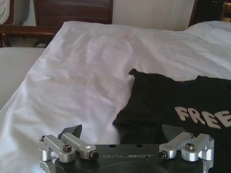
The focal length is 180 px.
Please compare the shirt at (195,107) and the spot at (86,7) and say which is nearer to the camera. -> the shirt at (195,107)
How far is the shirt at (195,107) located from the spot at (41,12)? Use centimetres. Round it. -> 270cm
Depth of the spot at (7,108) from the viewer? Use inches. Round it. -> 19in
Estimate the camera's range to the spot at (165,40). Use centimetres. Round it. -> 109cm
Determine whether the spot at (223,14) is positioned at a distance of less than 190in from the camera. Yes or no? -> yes
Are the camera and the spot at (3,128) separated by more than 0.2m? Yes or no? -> yes
